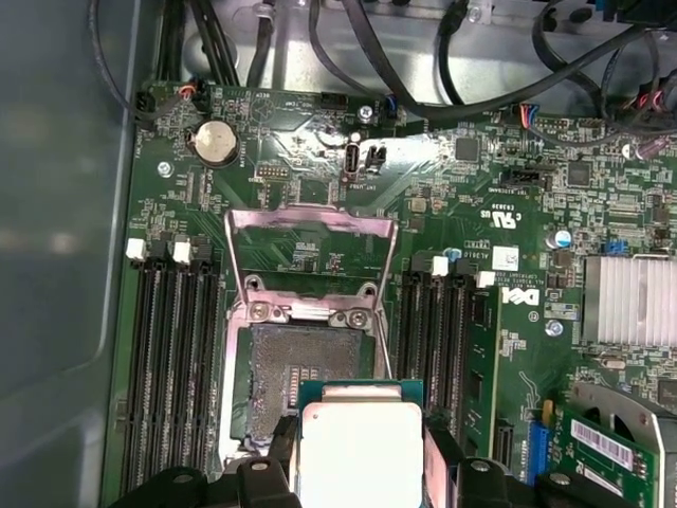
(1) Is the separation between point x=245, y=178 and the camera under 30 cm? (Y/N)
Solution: Y
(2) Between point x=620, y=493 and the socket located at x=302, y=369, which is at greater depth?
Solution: the socket located at x=302, y=369
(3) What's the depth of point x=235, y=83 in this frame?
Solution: about 0.217 m
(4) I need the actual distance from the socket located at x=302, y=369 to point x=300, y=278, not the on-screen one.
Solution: about 0.043 m
